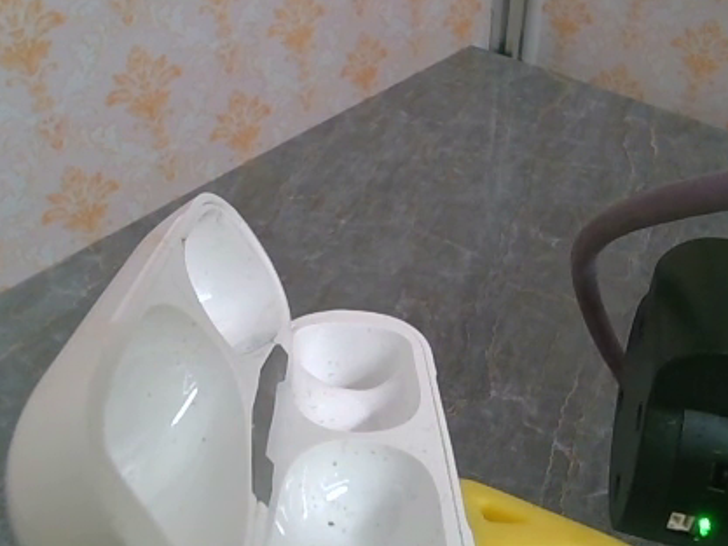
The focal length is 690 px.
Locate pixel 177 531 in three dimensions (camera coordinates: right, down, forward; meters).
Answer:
(-0.016, 0.022, 0.057)

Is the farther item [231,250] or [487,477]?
[487,477]

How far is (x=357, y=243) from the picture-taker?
1.606 ft

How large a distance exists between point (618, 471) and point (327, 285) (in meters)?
0.31

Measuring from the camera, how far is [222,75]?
20.50 inches

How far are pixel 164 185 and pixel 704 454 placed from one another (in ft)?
1.51

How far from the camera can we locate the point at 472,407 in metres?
0.38

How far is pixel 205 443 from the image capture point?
0.07 metres

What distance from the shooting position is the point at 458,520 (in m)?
0.07

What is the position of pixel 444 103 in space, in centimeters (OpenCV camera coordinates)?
(7.4, -15.6, 63.5)

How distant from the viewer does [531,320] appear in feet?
1.41

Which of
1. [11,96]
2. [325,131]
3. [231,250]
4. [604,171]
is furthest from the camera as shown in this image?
[325,131]

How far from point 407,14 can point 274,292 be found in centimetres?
60.1

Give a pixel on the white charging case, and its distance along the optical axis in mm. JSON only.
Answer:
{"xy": [358, 543], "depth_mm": 68}

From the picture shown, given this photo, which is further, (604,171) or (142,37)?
(604,171)

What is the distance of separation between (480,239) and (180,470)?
1.446ft

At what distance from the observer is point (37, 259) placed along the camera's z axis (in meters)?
0.47

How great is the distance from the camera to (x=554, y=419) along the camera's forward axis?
37.4cm
